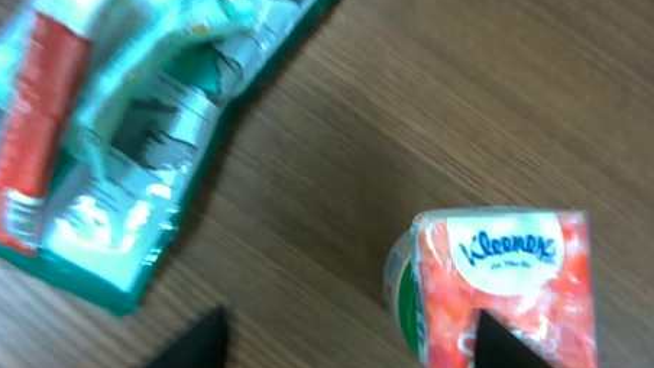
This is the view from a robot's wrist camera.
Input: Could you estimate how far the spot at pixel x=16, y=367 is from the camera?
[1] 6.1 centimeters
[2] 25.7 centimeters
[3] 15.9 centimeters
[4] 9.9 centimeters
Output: 2
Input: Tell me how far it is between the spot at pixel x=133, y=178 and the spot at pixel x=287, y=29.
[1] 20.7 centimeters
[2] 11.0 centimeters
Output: 2
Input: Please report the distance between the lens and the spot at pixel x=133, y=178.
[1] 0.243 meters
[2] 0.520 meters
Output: 1
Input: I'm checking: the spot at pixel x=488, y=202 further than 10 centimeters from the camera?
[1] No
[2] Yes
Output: 2
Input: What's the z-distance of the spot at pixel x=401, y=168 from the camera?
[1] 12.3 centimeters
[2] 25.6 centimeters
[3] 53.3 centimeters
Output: 2
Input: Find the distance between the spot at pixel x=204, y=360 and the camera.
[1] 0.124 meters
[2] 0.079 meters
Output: 2
